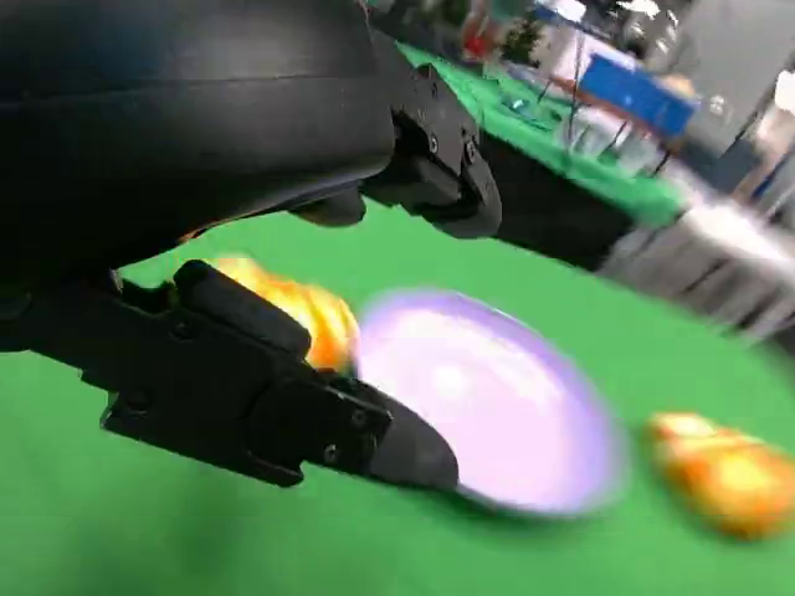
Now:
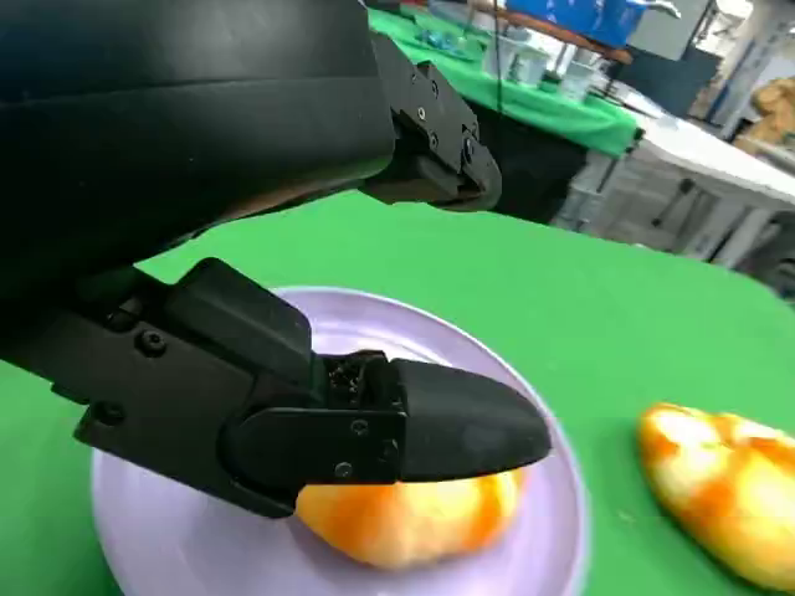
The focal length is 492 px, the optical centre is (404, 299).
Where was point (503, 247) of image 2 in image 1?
[562, 287]
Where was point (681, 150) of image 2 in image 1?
[717, 230]
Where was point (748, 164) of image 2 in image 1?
[778, 251]
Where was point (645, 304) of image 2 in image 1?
[668, 350]
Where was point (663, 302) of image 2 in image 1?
[683, 351]
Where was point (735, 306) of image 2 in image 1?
[742, 365]
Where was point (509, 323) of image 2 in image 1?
[566, 342]
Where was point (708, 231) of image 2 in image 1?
[733, 306]
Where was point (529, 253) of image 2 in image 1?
[581, 296]
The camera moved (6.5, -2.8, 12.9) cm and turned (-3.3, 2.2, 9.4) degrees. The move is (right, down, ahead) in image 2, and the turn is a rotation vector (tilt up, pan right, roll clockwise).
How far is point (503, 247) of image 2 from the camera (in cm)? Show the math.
Same point in image 1: (562, 287)
Lens distortion: small
Corrected for the turn = (562, 287) rotated by (3.3, -2.2, -9.4) degrees = (536, 235)
Shift in x = 536 - 503 = 33 px
Pixels from centre = 536 - 404 = 132 px
Depth = (focal length * move right - pixels from centre * move ahead) / shift = (492 * 6.5 - 132 * 12.9) / 33 = (3198 - 1702.8) / 33 = 1495.2 / 33 = 45.3 cm
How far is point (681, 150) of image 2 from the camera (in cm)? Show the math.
Same point in image 1: (717, 230)
Lens distortion: small
Corrected for the turn = (717, 230) rotated by (3.3, -2.2, -9.4) degrees = (677, 154)
Shift in x = 677 - 681 = -4 px, too small to triangulate
Estimated depth ≈ 98.3 cm
